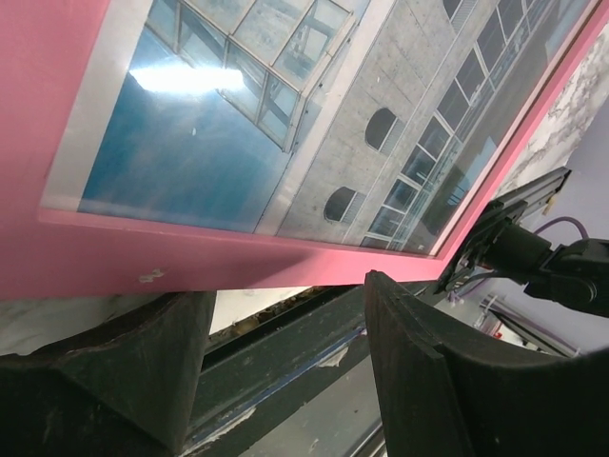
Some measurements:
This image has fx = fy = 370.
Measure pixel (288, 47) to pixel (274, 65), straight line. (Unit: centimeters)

That's roughly 0.6 centimeters.

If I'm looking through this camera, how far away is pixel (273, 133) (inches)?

4.5 inches, roughly.

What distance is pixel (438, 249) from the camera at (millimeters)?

Maybe 308 millimeters.

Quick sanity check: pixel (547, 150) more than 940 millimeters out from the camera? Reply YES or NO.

NO

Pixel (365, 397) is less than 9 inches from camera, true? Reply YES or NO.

NO

